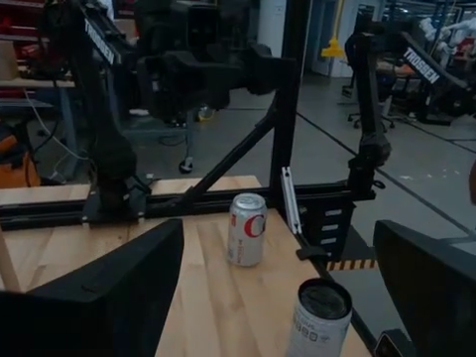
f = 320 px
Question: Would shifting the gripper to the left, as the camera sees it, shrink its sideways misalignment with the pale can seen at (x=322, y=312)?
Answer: no

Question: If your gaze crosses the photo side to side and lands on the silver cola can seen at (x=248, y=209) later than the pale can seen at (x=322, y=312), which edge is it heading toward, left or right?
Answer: left

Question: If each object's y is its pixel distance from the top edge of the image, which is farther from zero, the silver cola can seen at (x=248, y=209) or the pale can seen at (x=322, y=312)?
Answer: the pale can

